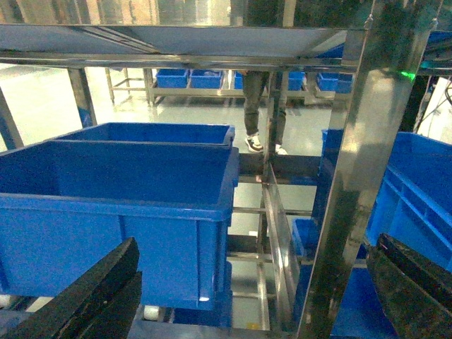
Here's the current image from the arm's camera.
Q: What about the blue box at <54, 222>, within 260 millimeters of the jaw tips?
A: no
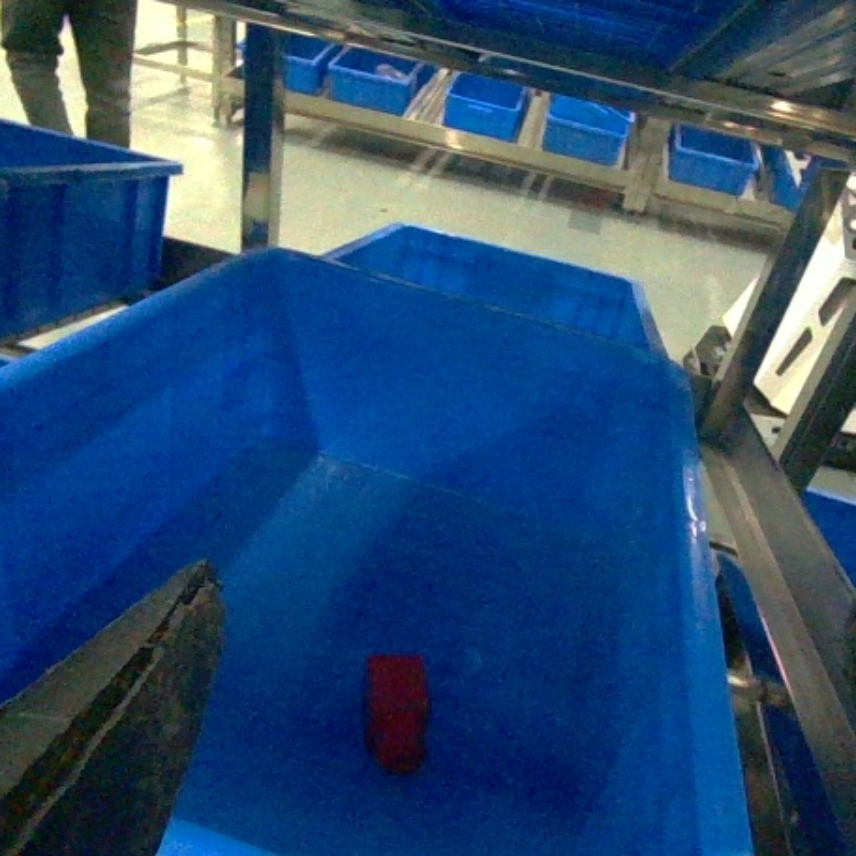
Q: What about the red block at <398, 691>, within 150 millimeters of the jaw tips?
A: no
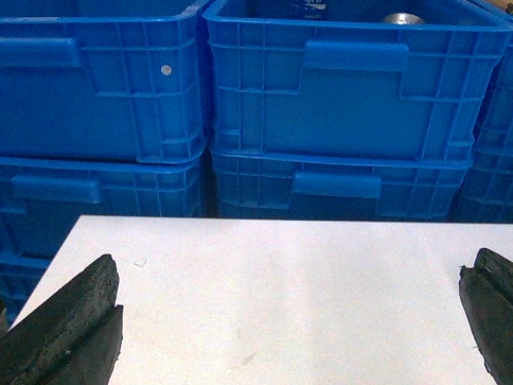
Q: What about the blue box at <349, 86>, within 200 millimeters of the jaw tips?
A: no
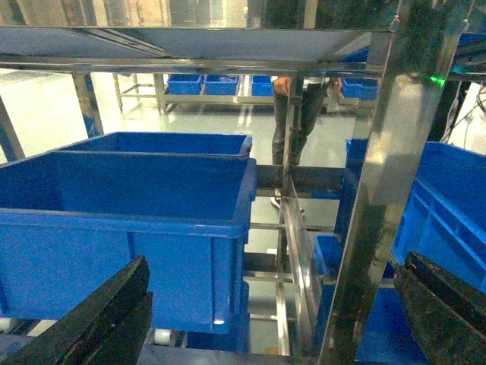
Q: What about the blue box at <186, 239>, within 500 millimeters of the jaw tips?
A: yes
